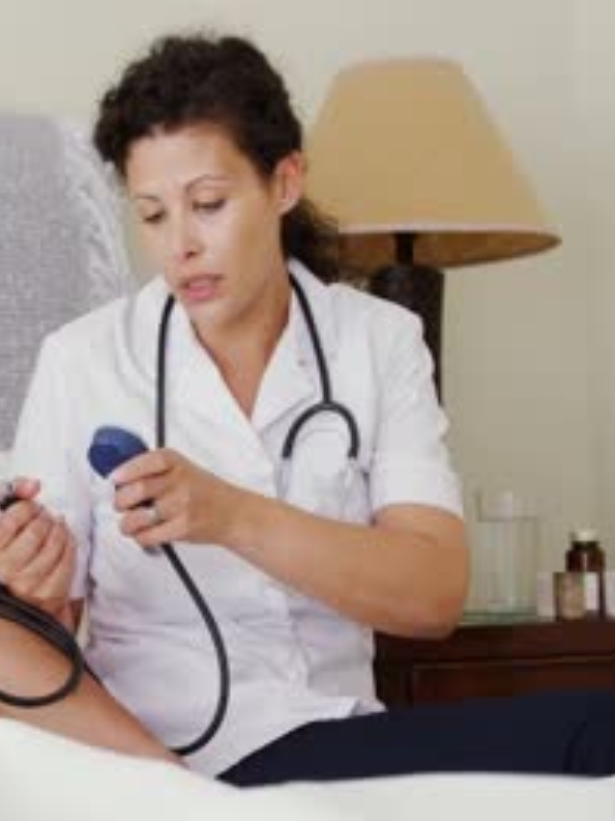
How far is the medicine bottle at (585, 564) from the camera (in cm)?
228.3
